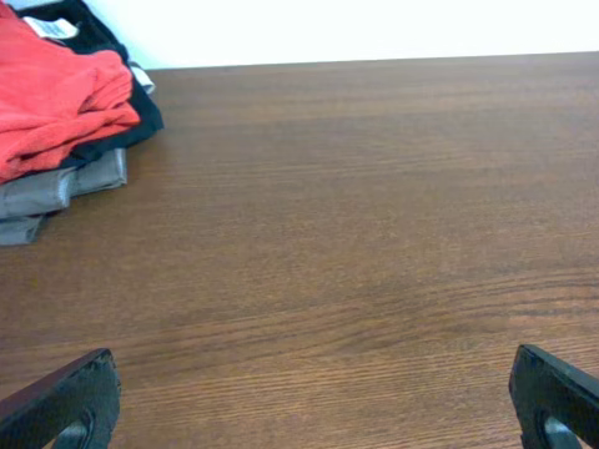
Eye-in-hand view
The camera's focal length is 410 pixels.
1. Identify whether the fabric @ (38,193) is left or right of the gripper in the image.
left
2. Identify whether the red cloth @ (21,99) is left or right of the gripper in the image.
left
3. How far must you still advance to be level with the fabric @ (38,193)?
7.9 inches
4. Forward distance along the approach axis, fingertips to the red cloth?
10.2 inches
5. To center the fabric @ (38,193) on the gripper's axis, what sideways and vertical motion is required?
left 8.0 inches / down 1.4 inches
